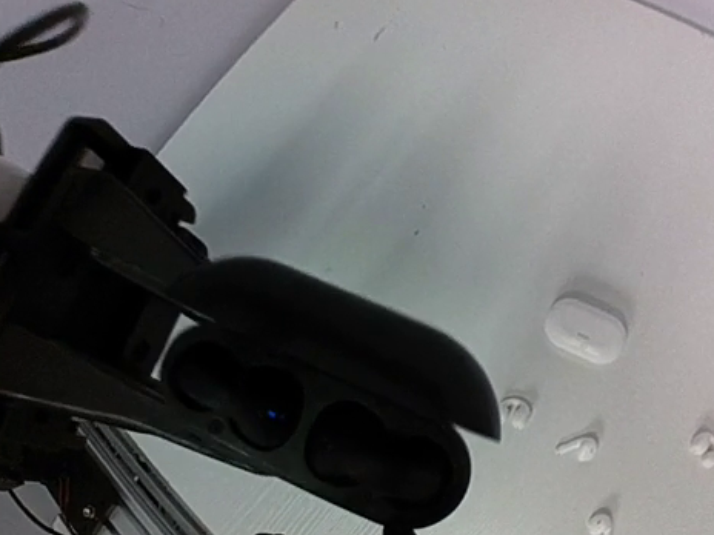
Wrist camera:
Let me know the depth of the case at 328,394. Give it in cm.

Around 8.9 cm.

At what distance from the camera does point 200,13 appear (cm)?

I'd say 57.0 cm.

Under 20 cm from the camera, point 176,392? Yes or no?

yes

If I drew a straight line from the case at 328,394 to point 442,260, how long would it be (cm)?

My estimate is 37.4 cm.

Guess how far point 36,478 is from the lens. Give it in cm.

Around 44.4 cm.

Point 442,260 — depth (cm)?

Somewhere near 45.4 cm.

Find the depth of point 516,120. Give it in cm.

Roughly 48.2 cm.

Depth reading at point 647,119 (cm)?

44.1 cm.

